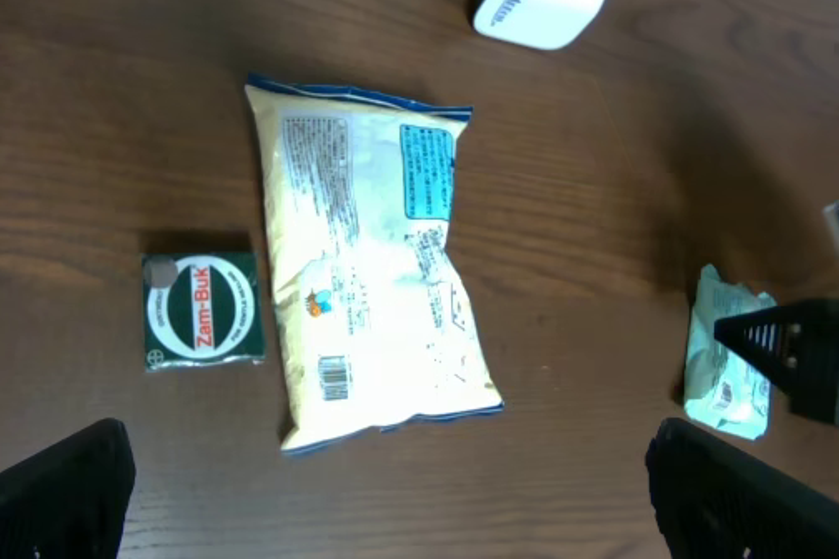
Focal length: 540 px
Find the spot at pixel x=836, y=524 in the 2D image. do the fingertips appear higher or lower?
In the 2D image, the fingertips appear higher than the spot at pixel x=836, y=524.
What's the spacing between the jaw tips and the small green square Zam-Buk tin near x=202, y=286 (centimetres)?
About 22.4 centimetres straight-line.
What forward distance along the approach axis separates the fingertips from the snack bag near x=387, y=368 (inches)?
I'd say 7.0 inches.
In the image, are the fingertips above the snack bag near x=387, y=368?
No.
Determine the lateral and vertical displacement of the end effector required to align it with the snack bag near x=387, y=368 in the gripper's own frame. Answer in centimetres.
Go 0.1 centimetres right and 11.7 centimetres down.
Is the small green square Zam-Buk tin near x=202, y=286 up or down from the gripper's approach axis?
You'd move down.
